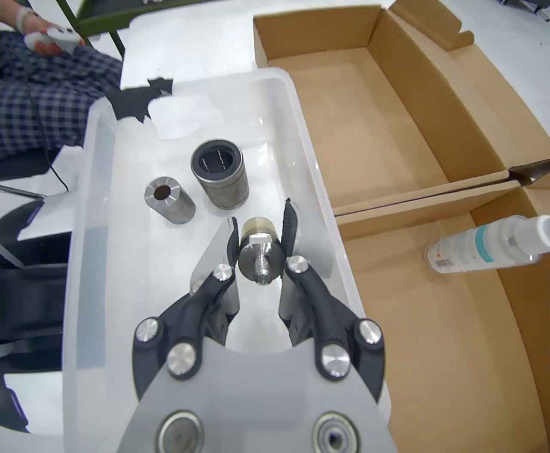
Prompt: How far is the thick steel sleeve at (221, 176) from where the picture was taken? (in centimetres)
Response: Roughly 19.1 centimetres.

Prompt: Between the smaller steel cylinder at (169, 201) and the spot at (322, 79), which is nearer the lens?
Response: That's the smaller steel cylinder at (169, 201).

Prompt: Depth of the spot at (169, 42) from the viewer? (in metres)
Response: It's roughly 0.370 metres from the lens.

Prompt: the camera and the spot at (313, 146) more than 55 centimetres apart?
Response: no

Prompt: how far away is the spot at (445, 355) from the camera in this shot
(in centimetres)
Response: The spot at (445, 355) sits about 19.6 centimetres away.

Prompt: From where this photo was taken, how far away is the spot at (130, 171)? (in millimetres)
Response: Its depth is about 266 millimetres.

